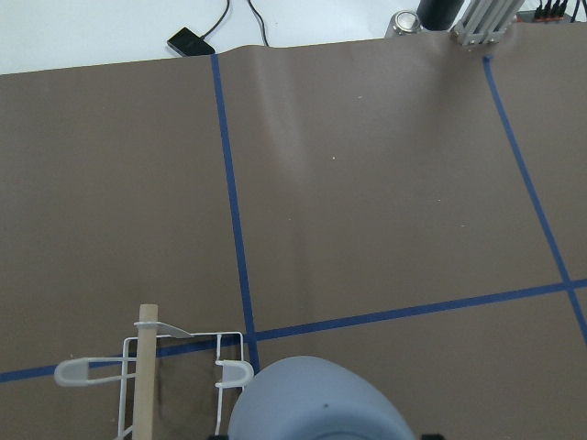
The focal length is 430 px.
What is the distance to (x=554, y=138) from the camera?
0.60 meters

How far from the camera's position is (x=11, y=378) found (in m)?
0.47

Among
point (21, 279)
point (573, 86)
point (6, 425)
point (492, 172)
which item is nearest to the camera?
point (6, 425)

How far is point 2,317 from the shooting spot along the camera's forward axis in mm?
489

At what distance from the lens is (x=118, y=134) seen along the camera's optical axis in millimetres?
567

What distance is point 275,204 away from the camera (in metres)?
0.55

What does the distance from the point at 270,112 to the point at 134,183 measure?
8.06 inches

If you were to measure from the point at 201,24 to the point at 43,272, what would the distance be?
0.50 m

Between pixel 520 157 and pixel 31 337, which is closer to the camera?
pixel 31 337

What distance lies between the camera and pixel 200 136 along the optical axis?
1.879ft

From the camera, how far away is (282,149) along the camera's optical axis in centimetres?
57.3

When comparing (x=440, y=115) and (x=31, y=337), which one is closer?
(x=31, y=337)

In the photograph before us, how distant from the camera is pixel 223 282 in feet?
1.69

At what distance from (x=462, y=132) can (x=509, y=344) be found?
28.7 cm

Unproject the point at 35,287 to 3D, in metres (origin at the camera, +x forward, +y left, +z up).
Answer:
(0.501, 0.305, -0.077)

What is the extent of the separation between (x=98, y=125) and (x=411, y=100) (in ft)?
1.42

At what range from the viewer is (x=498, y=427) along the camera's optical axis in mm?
479

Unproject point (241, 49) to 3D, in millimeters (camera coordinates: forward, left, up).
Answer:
(616, 75, 249)

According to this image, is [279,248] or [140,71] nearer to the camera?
[279,248]

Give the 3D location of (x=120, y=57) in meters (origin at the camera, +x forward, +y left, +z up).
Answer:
(0.718, 0.292, 0.278)

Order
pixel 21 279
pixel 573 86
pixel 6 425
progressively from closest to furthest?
pixel 6 425, pixel 21 279, pixel 573 86

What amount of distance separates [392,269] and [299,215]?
0.13 metres

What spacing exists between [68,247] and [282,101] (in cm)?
33.5
